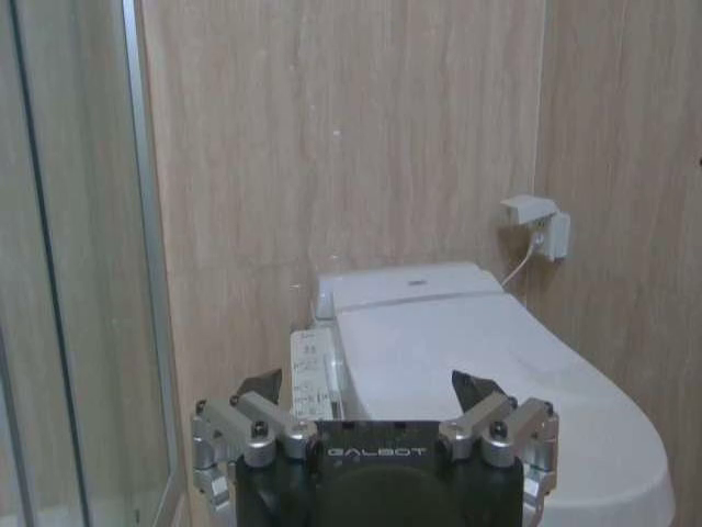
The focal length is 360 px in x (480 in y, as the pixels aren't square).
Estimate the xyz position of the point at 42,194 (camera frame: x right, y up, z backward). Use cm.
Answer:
(-44.2, 7.9, -50.5)

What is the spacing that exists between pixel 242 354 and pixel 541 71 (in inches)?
41.04

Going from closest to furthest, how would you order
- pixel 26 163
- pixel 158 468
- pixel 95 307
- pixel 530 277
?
pixel 26 163
pixel 95 307
pixel 158 468
pixel 530 277

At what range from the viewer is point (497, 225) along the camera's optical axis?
108.6 cm

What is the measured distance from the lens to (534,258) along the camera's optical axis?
107.8cm

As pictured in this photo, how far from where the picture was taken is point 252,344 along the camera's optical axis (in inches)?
38.66

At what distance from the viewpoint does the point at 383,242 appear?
1.018m

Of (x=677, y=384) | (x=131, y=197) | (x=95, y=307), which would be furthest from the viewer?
(x=131, y=197)

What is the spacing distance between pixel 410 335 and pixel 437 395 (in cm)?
11.8

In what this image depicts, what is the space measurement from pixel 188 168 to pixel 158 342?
336 millimetres

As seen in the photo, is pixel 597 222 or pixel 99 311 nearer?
pixel 99 311

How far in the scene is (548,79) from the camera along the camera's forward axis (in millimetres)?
1013

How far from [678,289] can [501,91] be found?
56.2 cm

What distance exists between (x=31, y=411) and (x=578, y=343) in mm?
1146

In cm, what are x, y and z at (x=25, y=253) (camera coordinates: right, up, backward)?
(-45.1, 1.7, -49.0)

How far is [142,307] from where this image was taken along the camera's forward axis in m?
0.871

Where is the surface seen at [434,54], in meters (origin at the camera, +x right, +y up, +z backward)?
(0.214, 0.436, -0.966)

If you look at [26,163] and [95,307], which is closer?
[26,163]

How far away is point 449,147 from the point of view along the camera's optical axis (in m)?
1.015

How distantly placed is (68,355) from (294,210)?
0.536 metres

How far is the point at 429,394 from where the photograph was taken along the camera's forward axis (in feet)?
1.872

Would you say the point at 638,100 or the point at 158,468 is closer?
the point at 638,100

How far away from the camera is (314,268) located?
0.988 metres
